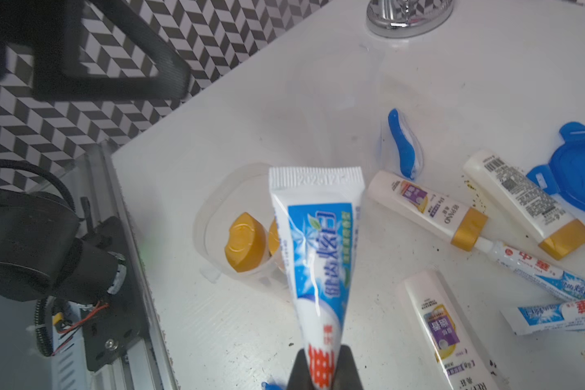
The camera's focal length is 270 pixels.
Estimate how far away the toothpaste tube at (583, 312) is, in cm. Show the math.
True span ≈ 2.4 cm
Edges: (583, 299), (584, 330)
Apparent span = √((584 − 583)² + (330 − 299)²) = 31 px
Distance from the camera = focal length × true span / apparent span = 270 × 2.4 / 31 = 20.9 cm
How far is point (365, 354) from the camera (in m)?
0.25
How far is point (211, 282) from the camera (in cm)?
31.9
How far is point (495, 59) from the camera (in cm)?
39.3
